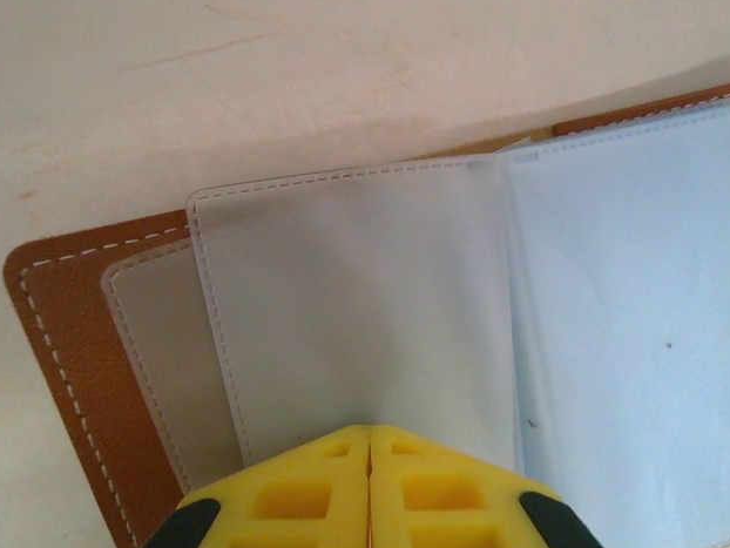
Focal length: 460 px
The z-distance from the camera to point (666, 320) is 103 millimetres.
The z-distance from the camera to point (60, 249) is 79 millimetres.
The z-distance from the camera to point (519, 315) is 96 millimetres.
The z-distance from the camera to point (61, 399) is 82 millimetres.
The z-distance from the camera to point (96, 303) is 82 millimetres.
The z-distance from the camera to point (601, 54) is 99 millimetres.
